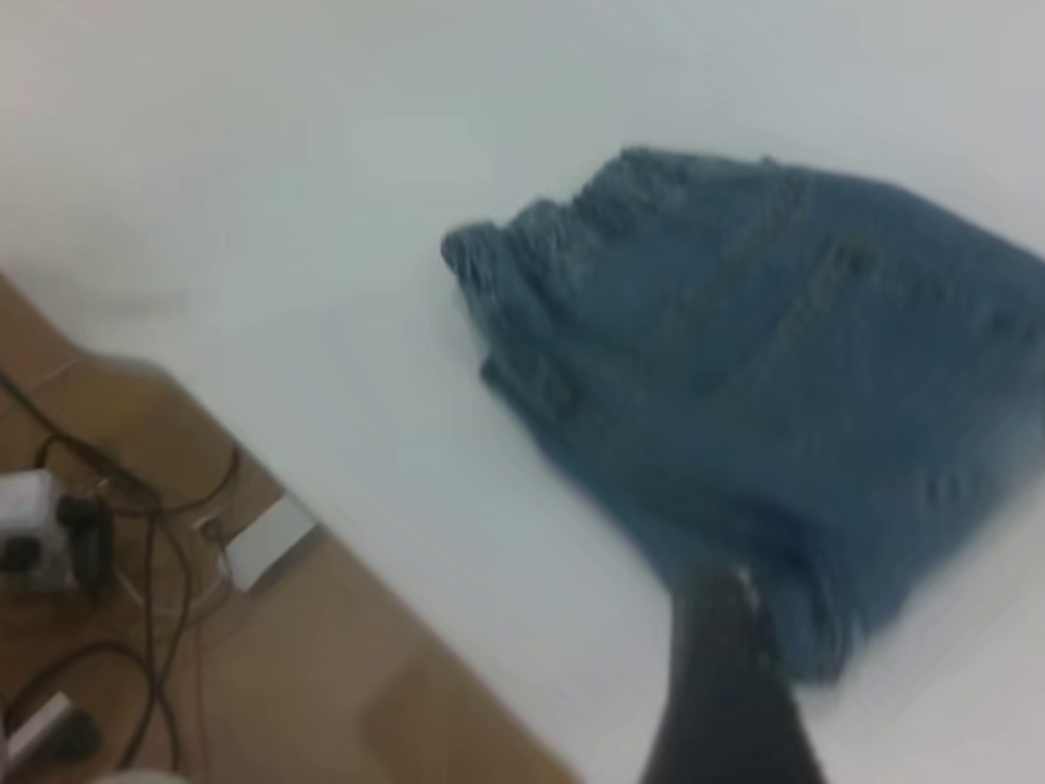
[request] I'm curious how wide the pants is. Report lengths in inches. Reply in plain English.
[reply] 9.9in or so.
